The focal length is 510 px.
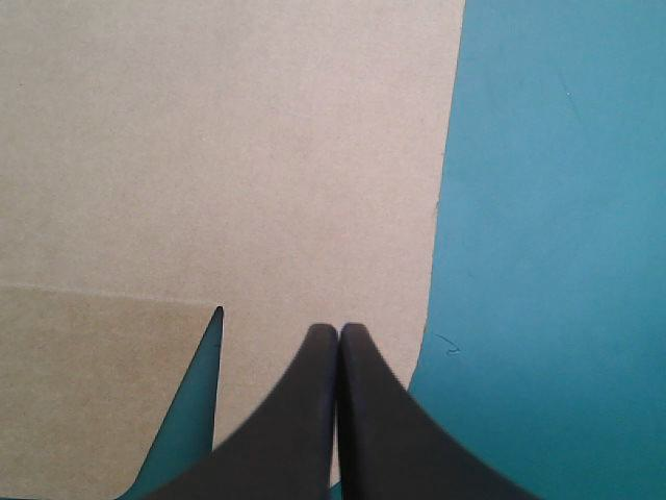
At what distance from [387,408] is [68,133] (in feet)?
0.69

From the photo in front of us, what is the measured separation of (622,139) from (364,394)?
0.25m

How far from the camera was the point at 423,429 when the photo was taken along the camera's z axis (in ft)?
0.25

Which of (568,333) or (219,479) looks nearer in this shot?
(219,479)

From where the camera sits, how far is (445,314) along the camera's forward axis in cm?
26.2

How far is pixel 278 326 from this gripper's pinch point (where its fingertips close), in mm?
128

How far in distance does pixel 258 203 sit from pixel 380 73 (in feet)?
0.29

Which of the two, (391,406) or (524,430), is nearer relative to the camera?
(391,406)

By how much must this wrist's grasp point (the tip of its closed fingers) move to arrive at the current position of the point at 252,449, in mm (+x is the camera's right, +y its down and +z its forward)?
(-12, -2, -52)

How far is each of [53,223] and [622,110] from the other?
289 millimetres

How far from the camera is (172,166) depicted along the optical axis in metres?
0.24

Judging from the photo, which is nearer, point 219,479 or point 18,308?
point 219,479

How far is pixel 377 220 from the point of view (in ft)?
0.84

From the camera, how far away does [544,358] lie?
0.27m

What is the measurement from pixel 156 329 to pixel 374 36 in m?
0.17

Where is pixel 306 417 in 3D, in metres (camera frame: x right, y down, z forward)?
(-0.004, 0.030, 0.080)

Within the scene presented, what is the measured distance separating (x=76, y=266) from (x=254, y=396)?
10.1 cm

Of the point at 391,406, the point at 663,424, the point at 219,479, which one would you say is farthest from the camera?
the point at 663,424

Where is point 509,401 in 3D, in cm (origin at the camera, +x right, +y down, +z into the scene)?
(9.1, 9.1, 26.7)

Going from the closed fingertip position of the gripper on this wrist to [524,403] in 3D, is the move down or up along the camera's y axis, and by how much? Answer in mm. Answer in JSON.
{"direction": "down", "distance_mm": 60}

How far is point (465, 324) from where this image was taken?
0.26 metres

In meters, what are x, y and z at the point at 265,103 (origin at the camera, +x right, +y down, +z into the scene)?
(-0.032, -0.059, 0.248)

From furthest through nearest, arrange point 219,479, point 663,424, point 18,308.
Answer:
point 663,424 → point 18,308 → point 219,479

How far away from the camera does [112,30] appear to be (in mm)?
238

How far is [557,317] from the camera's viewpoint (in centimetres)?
27.1

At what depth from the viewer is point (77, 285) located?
0.770 feet

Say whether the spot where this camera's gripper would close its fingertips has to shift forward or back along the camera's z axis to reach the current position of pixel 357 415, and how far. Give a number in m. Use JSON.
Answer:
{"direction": "back", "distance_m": 0.041}
